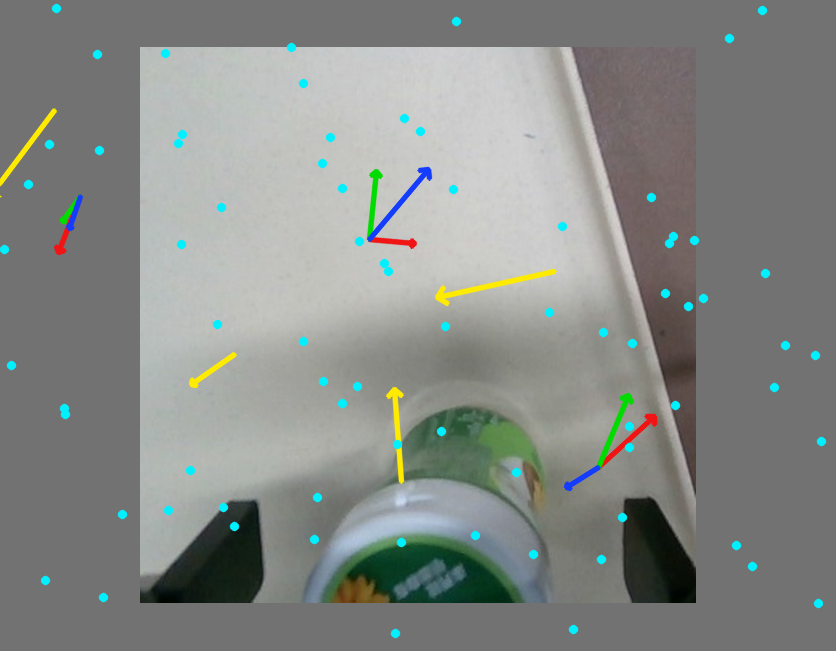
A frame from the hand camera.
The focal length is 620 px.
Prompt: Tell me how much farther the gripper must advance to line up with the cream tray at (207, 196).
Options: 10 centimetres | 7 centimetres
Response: 7 centimetres

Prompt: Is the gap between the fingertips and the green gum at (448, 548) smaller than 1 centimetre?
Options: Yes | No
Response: No

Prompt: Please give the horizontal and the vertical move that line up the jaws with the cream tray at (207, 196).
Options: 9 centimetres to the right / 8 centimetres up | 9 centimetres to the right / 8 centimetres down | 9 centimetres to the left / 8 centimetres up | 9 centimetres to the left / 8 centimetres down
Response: 9 centimetres to the left / 8 centimetres up

